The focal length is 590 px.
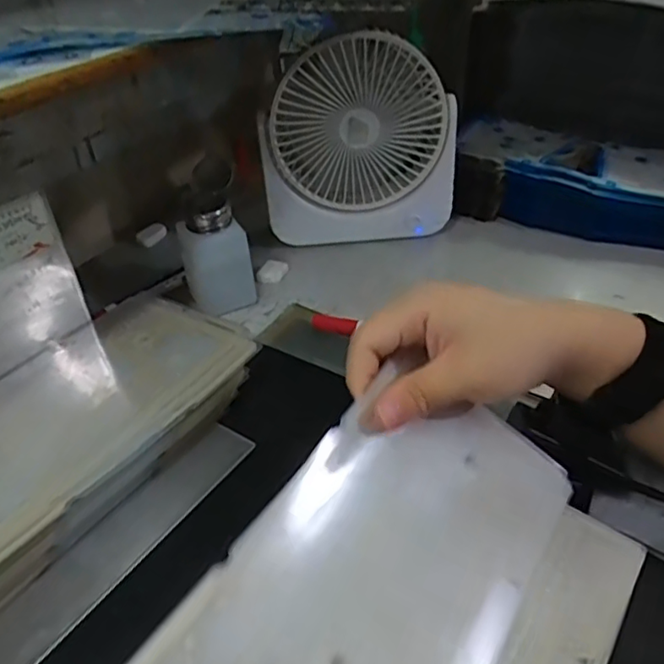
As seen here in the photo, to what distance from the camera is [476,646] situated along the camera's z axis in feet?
0.88

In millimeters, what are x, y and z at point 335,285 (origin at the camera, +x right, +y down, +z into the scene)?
(4, -44, 566)

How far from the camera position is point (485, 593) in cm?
28.5

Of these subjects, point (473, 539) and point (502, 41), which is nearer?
point (473, 539)

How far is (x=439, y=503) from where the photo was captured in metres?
0.31

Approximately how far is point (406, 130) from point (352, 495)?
40.7 cm

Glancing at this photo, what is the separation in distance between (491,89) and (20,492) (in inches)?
28.65

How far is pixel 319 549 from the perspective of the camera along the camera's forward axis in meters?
0.27

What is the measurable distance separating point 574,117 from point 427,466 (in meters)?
0.59

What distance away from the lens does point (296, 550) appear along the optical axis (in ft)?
0.88

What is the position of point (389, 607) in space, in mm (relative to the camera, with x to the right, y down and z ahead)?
(26, 126, 269)

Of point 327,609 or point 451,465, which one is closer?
point 327,609

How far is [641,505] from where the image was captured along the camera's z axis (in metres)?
0.36

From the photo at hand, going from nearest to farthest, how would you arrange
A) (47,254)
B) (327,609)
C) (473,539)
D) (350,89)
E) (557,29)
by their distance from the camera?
(327,609) → (473,539) → (47,254) → (350,89) → (557,29)

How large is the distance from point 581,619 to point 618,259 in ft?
1.39

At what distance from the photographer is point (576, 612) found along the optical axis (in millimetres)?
288

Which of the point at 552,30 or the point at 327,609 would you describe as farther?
the point at 552,30

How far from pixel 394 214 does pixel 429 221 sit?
39 millimetres

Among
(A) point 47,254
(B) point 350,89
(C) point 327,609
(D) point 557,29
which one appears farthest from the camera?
(D) point 557,29

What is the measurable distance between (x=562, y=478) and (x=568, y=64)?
567 mm

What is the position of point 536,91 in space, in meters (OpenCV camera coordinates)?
(0.260, -0.305, 0.747)

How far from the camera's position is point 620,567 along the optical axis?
0.31m

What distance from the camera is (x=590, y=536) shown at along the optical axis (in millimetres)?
319
